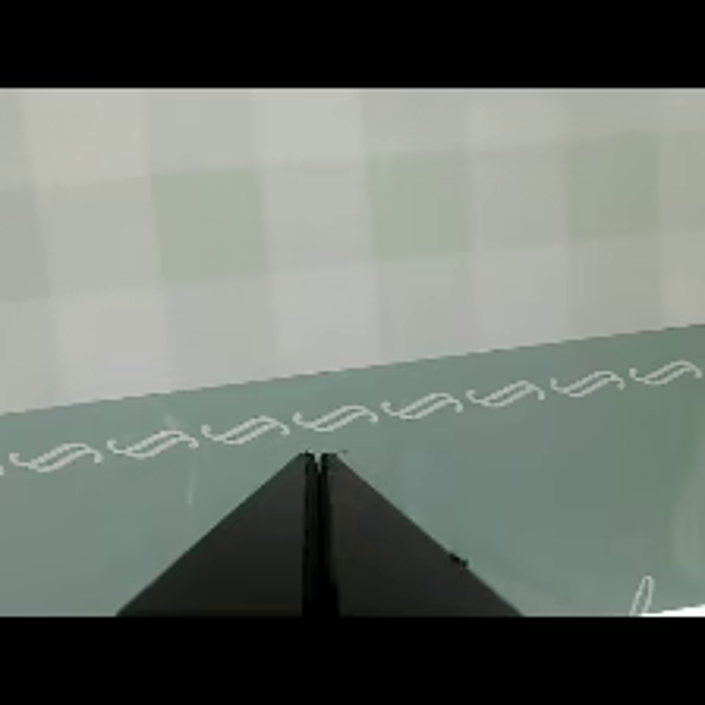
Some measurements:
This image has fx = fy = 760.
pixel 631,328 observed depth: 31.0cm
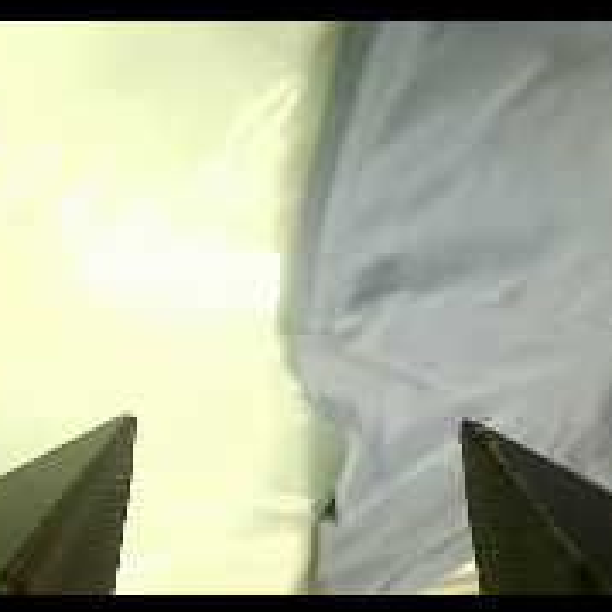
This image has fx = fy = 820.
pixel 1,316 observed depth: 21.7cm
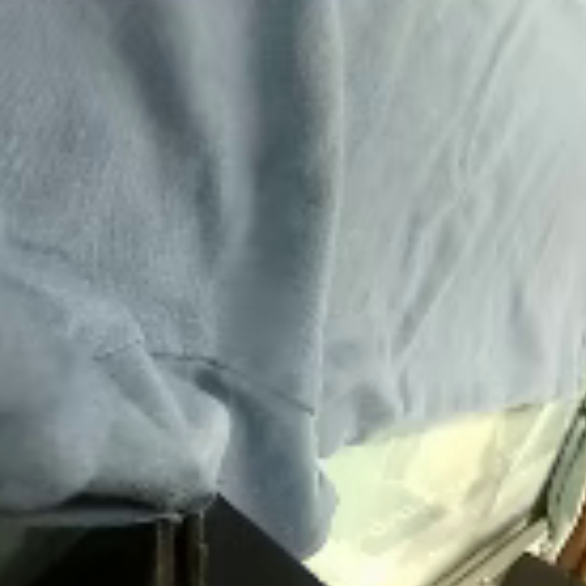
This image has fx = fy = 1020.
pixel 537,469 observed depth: 70.9cm
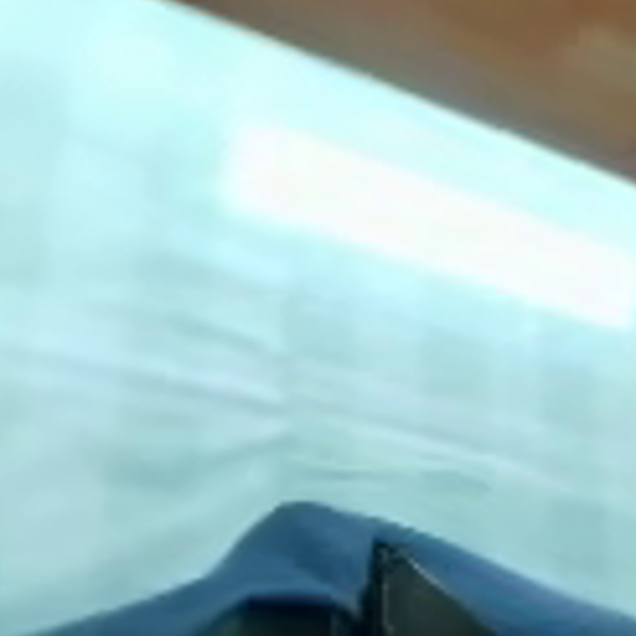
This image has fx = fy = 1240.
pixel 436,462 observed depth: 58.3cm
